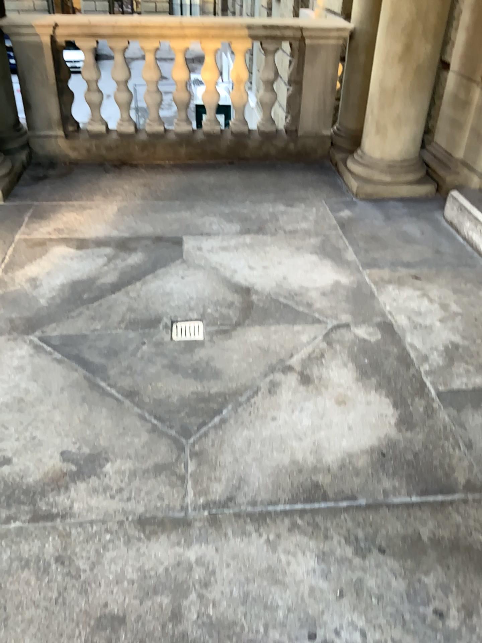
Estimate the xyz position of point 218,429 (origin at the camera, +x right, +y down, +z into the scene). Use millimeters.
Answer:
(-80, 425, 1974)

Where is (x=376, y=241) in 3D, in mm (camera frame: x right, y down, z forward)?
(842, -453, 3293)

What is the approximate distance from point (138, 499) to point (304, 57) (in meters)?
3.56

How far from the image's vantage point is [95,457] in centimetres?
185

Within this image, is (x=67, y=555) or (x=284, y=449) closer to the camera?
(x=67, y=555)

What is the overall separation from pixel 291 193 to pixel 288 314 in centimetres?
156

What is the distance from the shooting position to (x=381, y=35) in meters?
3.40

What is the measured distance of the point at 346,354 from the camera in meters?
2.36

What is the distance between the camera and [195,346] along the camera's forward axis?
7.80ft

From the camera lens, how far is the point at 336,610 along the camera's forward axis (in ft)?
4.69

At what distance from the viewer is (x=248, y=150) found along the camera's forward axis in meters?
4.39

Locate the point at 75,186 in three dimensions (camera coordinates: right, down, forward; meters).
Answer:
(-1.20, -0.94, 3.91)

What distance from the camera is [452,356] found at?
7.70 ft

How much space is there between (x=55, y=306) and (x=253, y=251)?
45.7 inches

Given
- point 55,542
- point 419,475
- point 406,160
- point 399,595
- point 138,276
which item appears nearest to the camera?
point 399,595

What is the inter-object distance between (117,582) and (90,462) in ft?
1.51

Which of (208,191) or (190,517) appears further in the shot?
(208,191)

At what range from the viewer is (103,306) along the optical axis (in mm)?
2613

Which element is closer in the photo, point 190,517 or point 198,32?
point 190,517

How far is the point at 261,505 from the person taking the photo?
5.60 ft

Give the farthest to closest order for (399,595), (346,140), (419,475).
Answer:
(346,140) > (419,475) > (399,595)

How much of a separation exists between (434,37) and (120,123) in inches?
91.7

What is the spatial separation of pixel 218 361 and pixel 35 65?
292 centimetres
